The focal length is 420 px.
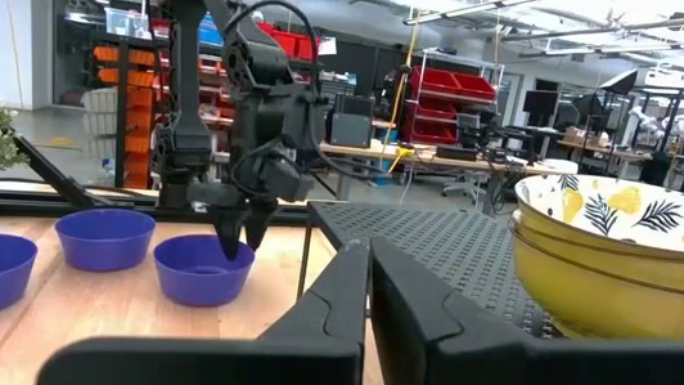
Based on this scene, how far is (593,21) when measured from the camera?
4.758 metres

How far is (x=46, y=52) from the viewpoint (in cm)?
434.3

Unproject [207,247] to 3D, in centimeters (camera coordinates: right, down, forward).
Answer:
(-17.9, 7.3, 54.7)

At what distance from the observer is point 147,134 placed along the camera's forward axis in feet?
8.389

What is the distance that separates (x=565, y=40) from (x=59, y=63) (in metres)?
5.797

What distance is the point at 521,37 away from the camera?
493.5 cm

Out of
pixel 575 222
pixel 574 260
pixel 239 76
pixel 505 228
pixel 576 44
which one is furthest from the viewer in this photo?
pixel 576 44

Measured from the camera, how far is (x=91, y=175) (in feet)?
8.866

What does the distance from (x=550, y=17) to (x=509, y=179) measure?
295.0 cm

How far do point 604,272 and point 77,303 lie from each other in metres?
0.469

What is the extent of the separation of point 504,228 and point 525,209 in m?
0.211

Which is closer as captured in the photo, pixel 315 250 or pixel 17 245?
pixel 17 245

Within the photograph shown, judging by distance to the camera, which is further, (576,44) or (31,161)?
(576,44)

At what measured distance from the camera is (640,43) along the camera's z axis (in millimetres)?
4881

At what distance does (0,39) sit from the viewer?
4.157m

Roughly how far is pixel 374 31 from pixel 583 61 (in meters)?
2.543

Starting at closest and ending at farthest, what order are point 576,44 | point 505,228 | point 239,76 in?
point 505,228 < point 239,76 < point 576,44

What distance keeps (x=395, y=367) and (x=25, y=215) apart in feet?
2.448

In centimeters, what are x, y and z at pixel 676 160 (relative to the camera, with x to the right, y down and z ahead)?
(308.9, -30.0, 396.2)

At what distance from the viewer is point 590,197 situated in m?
0.290

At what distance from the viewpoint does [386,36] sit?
16.423 ft

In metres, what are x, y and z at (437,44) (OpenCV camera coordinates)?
(1.164, -1.809, 5.101)

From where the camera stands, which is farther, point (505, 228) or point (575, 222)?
point (505, 228)
